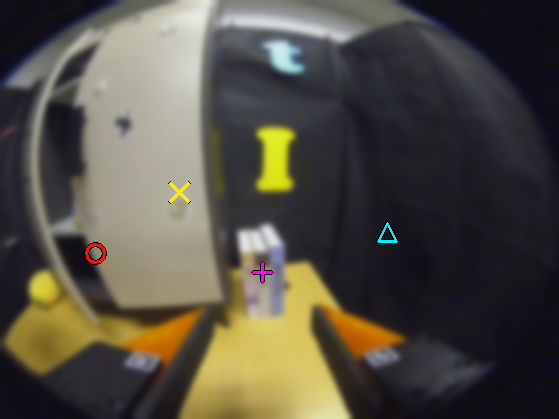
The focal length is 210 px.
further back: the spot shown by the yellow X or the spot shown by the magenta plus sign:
the spot shown by the magenta plus sign
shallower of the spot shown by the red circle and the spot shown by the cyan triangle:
the spot shown by the red circle
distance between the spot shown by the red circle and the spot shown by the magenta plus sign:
0.382 m
